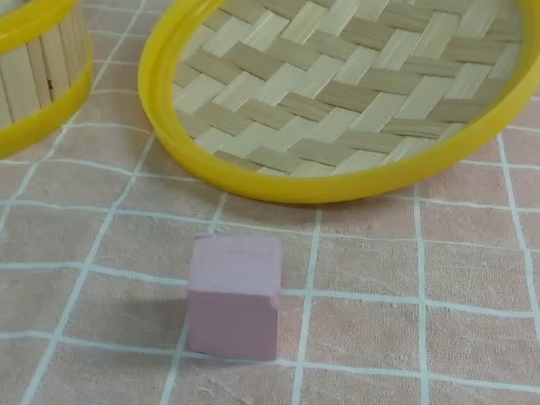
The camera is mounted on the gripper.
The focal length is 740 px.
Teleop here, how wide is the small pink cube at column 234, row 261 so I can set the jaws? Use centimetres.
The small pink cube at column 234, row 261: about 3.3 centimetres.
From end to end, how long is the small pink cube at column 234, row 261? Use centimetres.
Around 4.7 centimetres, longest side.
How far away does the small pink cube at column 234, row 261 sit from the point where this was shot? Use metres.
0.274 metres from the camera.
